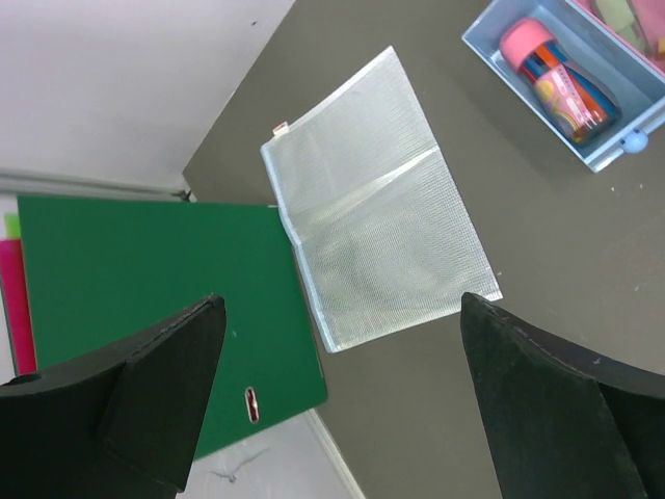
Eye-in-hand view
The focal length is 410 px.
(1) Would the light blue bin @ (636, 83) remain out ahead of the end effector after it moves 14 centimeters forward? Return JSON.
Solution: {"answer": true}
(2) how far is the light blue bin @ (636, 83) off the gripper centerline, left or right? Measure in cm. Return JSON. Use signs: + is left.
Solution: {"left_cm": -25.4}
